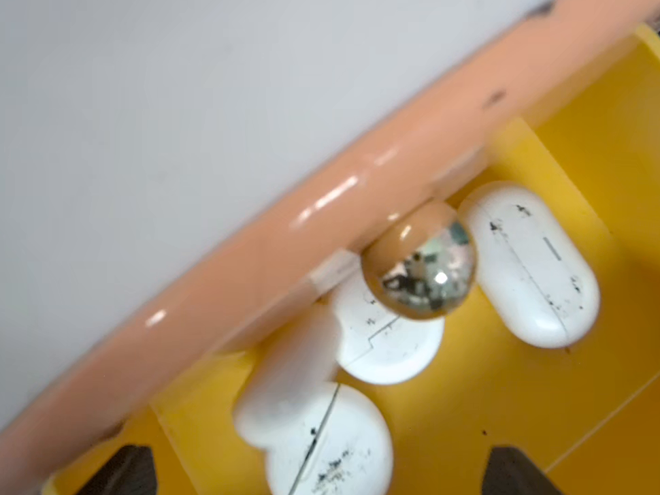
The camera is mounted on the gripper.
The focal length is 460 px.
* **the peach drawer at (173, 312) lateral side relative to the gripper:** Left
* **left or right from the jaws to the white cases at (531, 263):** Right
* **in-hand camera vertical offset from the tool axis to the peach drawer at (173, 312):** 0.054 metres up
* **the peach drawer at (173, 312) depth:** 0.053 metres
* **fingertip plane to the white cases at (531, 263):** 0.087 metres
